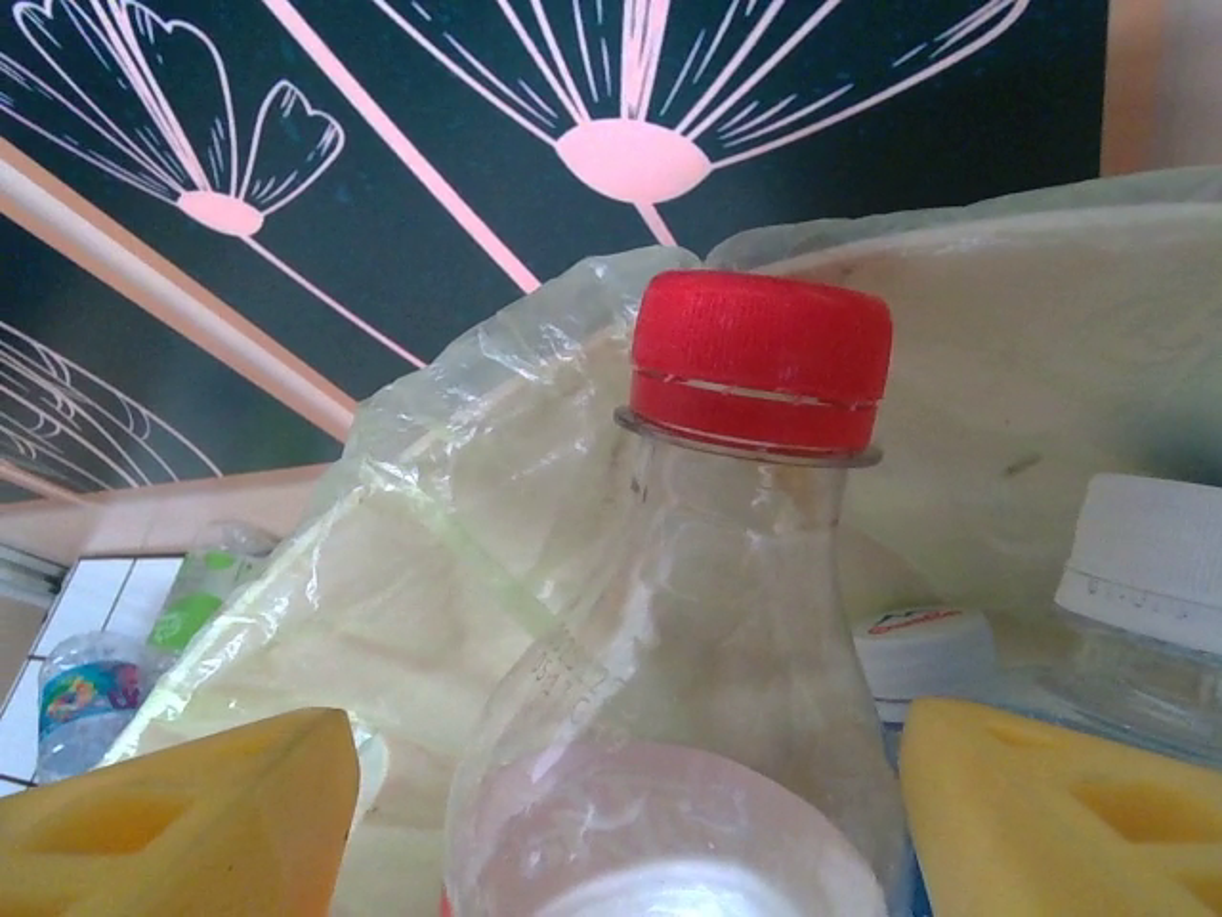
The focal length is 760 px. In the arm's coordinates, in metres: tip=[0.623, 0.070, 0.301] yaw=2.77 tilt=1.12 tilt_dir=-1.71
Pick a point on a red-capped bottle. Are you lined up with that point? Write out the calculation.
Red-capped bottle: at (690, 614)
Where the gripper would land if lowered vertically: (628, 745)
Gap right in the image: about 0.009 m
Gap up in the image: about 0.016 m
Image right, in the arm's axes = (cos(yaw), sin(yaw)) = (cos(2.77), sin(2.77)) = (-0.932, 0.363)
Image up, in the arm's axes = (-sin(yaw), cos(yaw)) = (-0.363, -0.932)
Move = gap right * image right + gap up * image up = 0.009 * (-0.932, 0.363) + 0.016 * (-0.363, -0.932) = (-0.014, -0.012) m
Target = tip + move = (0.623, 0.070) + (-0.014, -0.012) = (0.609, 0.058) m
Length of the move = sqrt((-0.014)^2 + (-0.012)^2) = 0.018 m
Lined up (within 0.02 m)? 0.018 < 0.02, so yes
